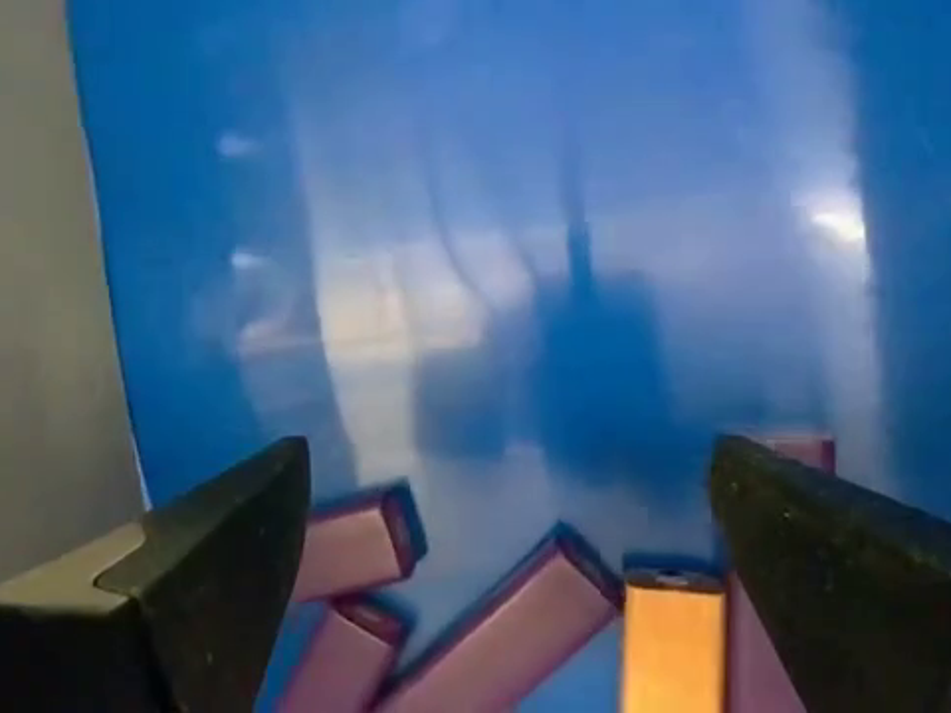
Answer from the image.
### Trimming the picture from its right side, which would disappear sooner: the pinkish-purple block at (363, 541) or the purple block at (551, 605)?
the purple block

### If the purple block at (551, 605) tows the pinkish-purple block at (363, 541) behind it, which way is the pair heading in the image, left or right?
right

